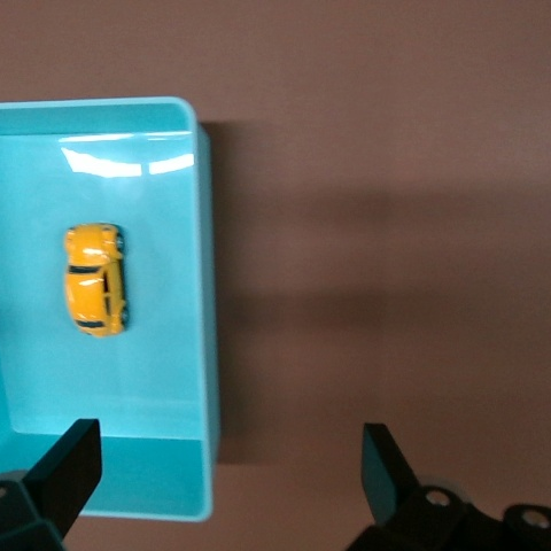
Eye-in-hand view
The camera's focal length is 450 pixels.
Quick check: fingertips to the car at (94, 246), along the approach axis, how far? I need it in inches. Around 9.2 inches
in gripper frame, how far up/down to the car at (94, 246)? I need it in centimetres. 7.2 centimetres up
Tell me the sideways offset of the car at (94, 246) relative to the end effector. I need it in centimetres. 13.7 centimetres to the left
